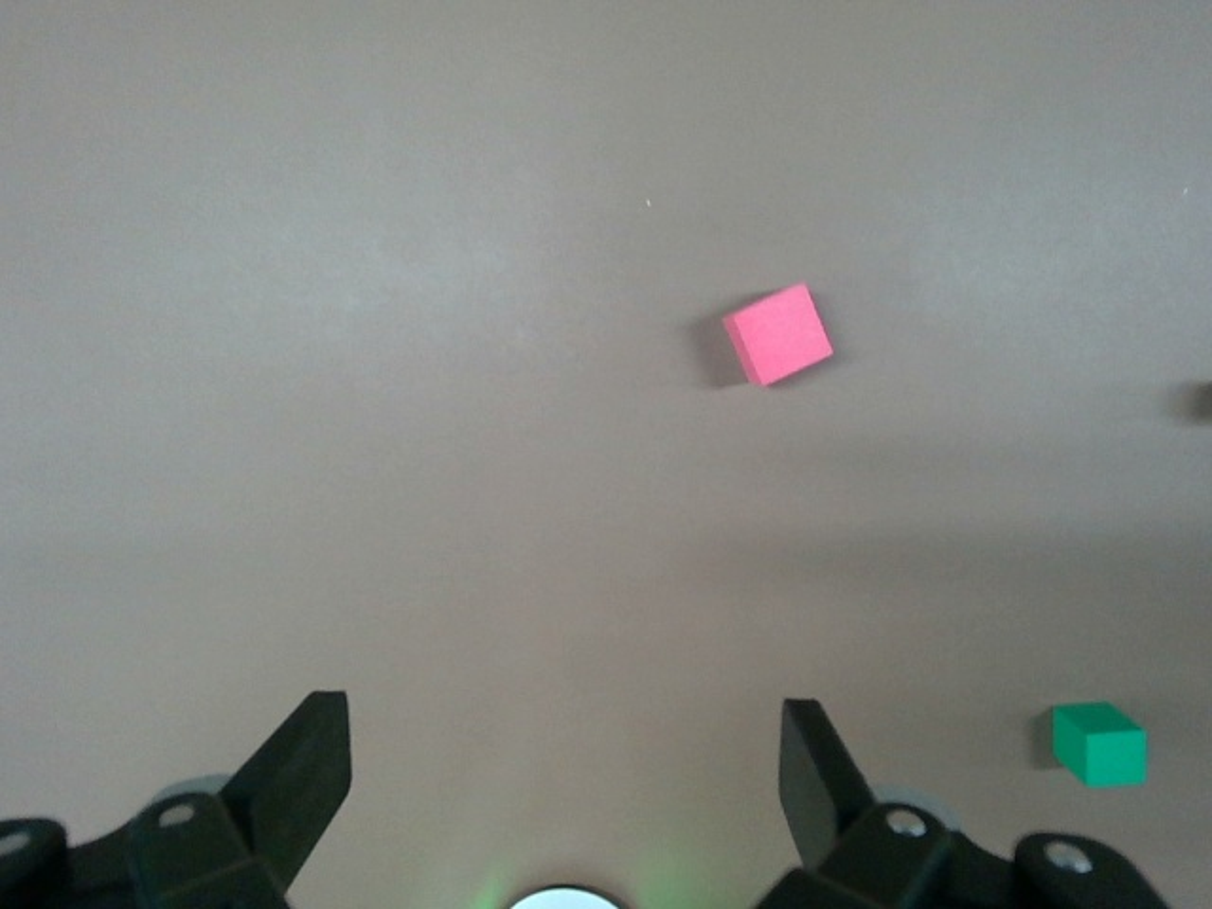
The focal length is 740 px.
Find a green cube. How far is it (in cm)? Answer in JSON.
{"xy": [1101, 743], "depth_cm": 62.3}
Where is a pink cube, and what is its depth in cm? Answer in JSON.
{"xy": [777, 332], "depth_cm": 55.8}
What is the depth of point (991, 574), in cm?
64.2
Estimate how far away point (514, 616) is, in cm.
65.8
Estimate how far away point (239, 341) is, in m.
0.623
